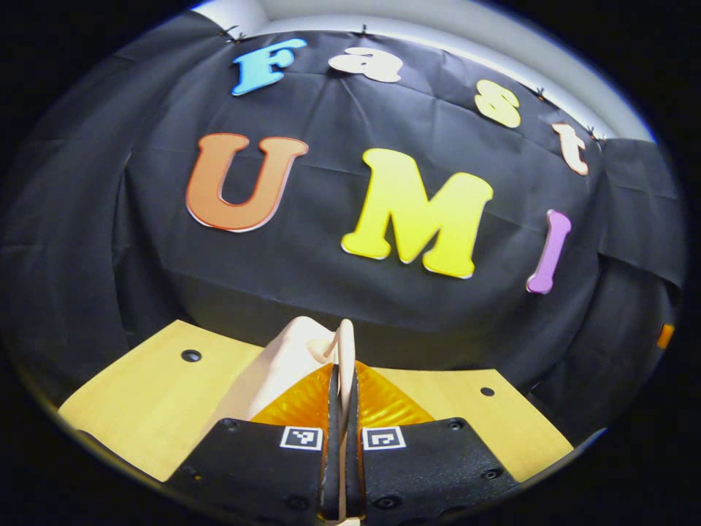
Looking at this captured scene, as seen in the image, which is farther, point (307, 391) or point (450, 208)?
point (450, 208)

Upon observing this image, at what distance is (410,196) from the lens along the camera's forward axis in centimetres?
44.0

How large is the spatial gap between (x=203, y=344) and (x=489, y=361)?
0.798m

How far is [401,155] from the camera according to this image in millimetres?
423

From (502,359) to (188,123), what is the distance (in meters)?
1.168

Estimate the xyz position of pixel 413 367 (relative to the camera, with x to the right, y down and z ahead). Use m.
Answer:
(0.164, 0.306, 0.529)

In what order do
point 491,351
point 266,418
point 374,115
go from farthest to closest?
point 491,351
point 374,115
point 266,418

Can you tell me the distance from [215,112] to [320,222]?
0.423 meters

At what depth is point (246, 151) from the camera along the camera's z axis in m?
0.400

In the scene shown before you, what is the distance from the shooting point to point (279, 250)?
44.7cm

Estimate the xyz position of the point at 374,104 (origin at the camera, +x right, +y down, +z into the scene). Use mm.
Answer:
(52, -392, 391)

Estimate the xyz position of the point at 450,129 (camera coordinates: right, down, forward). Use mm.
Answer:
(229, -348, 412)

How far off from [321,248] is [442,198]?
0.915 feet

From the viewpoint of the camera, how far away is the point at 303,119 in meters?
0.391

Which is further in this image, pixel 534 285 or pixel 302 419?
pixel 534 285

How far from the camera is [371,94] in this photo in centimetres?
38.5

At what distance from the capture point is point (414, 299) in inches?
19.12

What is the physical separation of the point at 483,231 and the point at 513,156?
0.885ft

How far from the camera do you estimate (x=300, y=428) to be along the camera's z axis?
5.9cm

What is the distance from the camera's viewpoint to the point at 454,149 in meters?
0.423

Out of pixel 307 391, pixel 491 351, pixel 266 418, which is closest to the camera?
pixel 266 418

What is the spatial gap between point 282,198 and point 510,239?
1.786 ft

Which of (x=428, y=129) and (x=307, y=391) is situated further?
(x=428, y=129)
